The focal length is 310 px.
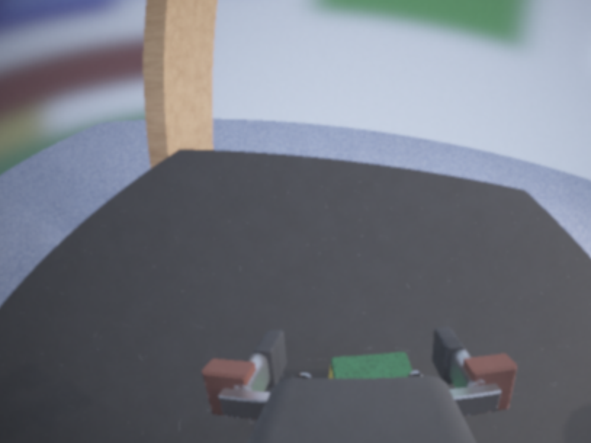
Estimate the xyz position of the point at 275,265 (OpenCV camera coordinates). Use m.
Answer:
(-0.026, 0.054, 0.393)

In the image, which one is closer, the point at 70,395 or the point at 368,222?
the point at 70,395

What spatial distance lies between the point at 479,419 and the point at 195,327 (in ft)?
0.94

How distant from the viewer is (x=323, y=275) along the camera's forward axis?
378mm

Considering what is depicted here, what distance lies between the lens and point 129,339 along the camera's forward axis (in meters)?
0.28

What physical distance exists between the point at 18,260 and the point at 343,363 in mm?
2269

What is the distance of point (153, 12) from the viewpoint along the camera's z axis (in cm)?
81.3

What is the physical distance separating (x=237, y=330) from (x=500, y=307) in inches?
12.32

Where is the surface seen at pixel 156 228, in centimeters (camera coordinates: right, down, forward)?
(-21.9, 0.8, 46.2)

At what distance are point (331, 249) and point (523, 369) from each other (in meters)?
0.29

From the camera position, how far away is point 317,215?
1.666 feet

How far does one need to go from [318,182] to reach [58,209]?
244.6 centimetres

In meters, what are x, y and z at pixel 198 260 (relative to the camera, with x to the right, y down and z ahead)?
(-0.128, 0.049, 0.397)

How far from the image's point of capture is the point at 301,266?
15.43 inches

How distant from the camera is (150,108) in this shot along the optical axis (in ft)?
3.21

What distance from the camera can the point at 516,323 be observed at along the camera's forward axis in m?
0.29

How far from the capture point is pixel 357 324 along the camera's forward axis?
30.7 cm

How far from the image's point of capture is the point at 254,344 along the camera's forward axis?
284 mm

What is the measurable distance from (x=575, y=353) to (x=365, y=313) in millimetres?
270
